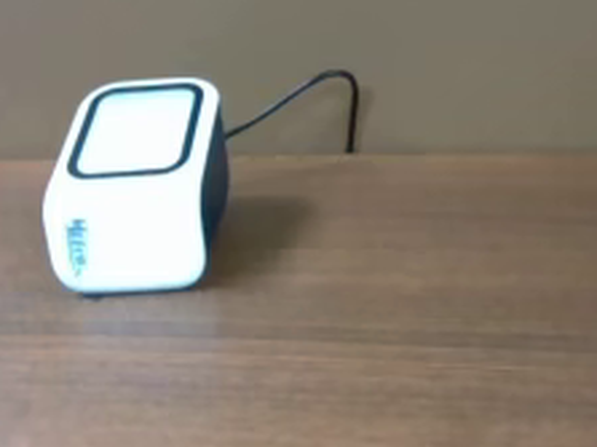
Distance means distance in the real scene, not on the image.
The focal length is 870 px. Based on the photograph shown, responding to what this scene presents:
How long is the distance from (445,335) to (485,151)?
22.5 centimetres

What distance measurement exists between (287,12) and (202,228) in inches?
7.57

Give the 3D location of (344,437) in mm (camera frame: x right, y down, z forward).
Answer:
(21, 92, 380)

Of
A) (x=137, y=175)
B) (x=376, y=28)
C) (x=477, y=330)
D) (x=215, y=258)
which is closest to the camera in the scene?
(x=477, y=330)

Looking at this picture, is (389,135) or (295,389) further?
(389,135)

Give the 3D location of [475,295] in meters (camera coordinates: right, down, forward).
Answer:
(0.095, 0.038, 0.458)

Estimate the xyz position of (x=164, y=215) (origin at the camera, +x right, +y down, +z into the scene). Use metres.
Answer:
(-0.071, -0.005, 0.488)

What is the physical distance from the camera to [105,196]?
0.494 meters

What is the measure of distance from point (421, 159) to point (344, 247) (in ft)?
0.417

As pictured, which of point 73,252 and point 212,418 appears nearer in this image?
point 212,418

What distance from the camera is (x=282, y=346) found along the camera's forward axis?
44.5 centimetres

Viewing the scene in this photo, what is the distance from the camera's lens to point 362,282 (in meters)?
0.488

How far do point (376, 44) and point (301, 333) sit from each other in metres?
0.239

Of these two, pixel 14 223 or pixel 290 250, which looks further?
pixel 14 223

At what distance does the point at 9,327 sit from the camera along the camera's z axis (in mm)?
500

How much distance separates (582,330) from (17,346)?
29.2 centimetres

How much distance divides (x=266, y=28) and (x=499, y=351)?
0.307 m

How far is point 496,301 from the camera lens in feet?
1.485

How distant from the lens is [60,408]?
0.430 meters

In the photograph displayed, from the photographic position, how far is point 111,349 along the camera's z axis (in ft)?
1.530

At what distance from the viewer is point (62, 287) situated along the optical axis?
0.530m

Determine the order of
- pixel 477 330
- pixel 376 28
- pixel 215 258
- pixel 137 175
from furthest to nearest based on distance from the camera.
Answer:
pixel 376 28 → pixel 215 258 → pixel 137 175 → pixel 477 330

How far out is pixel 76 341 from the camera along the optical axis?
47.9cm
